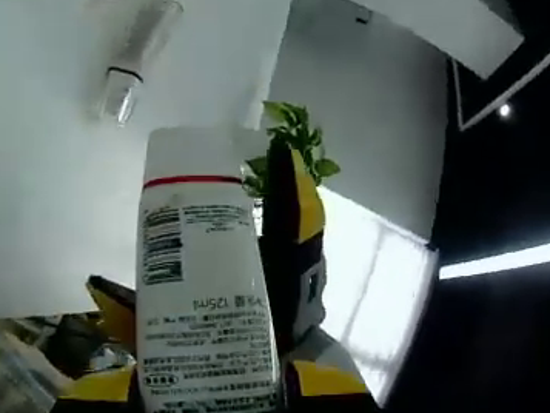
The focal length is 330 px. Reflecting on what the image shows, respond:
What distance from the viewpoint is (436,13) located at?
2.15m

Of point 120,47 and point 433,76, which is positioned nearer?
point 120,47

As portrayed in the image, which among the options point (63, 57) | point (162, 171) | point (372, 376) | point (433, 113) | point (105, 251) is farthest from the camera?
point (433, 113)

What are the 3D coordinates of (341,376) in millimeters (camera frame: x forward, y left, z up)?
(93, -24, -53)

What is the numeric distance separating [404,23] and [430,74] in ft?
3.20

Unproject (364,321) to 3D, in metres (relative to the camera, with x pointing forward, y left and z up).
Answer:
(2.557, -0.783, -0.939)

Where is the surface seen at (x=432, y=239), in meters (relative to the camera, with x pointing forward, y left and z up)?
(2.802, -1.494, -0.288)

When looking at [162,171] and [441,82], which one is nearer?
[162,171]

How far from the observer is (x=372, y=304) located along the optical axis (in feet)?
8.53

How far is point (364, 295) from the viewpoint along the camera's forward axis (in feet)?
8.54

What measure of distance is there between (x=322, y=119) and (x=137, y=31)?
105.92 inches

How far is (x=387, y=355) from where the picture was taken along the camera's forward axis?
2542mm

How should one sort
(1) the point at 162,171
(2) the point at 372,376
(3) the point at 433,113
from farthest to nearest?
(3) the point at 433,113, (2) the point at 372,376, (1) the point at 162,171

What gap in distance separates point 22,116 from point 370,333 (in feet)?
9.28

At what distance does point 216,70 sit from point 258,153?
536 mm

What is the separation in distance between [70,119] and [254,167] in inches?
33.30

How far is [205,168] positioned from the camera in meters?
0.13

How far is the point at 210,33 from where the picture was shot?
0.41 metres

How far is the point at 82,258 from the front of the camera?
0.30 meters

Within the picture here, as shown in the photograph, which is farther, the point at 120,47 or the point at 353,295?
the point at 353,295

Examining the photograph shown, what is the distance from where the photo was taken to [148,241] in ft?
0.35

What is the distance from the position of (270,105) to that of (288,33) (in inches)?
84.68

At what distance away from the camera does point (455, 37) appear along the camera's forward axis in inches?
89.74
